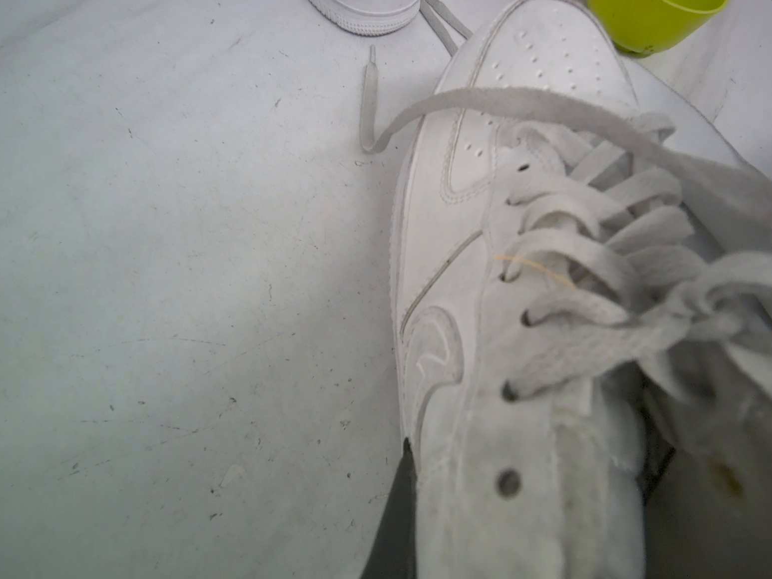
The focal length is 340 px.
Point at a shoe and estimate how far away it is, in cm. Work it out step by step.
Pixel: (370, 8)
Opposite edges: (317, 7), (418, 7)
Size in the image = 418 - 317 = 101 px
True size ~ 6.9 cm
Distance = focal length * true size / size in the image = 340 * 6.9 / 101 = 23.2 cm
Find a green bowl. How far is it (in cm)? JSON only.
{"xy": [649, 12], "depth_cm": 25.7}
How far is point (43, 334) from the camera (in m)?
0.14
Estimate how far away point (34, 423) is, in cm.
12.9
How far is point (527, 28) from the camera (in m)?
0.13
